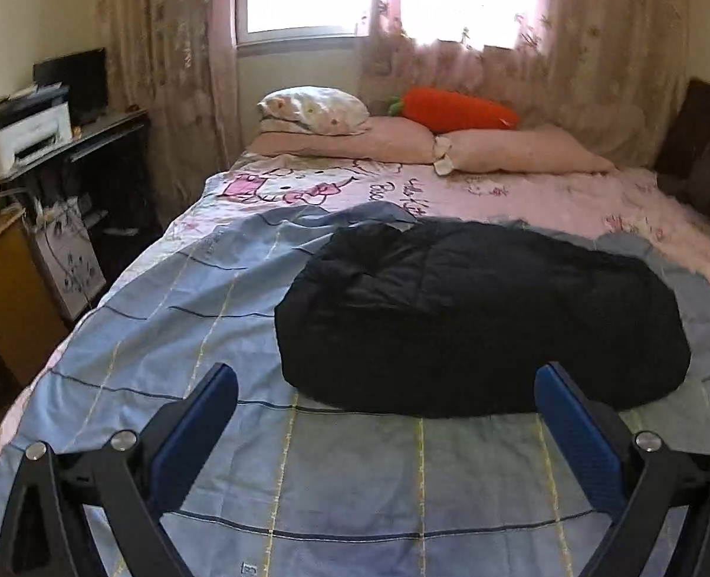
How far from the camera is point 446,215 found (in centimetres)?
84.7

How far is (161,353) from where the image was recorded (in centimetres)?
48.5

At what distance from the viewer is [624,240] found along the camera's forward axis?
0.71 m

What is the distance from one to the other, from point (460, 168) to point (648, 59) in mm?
1216

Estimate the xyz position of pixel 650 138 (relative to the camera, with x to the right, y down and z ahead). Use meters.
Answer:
(1.423, -0.707, 1.213)

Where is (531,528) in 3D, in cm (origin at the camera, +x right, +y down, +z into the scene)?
(17.6, 25.6, 28.6)

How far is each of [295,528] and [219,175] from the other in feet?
3.51

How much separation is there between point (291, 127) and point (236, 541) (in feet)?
3.99

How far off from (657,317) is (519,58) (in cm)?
131.3

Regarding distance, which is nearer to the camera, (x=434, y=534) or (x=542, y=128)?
(x=434, y=534)

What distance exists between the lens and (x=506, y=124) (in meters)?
1.27

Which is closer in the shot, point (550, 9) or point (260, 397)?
point (260, 397)

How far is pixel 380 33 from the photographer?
1202mm

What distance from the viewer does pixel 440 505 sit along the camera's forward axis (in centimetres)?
32.4

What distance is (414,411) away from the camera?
1.331 feet

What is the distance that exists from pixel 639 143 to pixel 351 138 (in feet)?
4.54

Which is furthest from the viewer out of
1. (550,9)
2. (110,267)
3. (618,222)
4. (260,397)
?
(110,267)

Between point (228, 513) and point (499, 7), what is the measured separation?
1711 millimetres

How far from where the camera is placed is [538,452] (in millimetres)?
361

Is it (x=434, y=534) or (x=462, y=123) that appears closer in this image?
(x=434, y=534)

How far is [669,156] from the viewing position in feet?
4.00

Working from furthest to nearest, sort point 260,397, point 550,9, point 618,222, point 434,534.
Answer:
point 550,9 > point 618,222 > point 260,397 > point 434,534

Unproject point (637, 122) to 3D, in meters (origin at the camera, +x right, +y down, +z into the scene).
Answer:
(1.317, -0.763, 1.191)
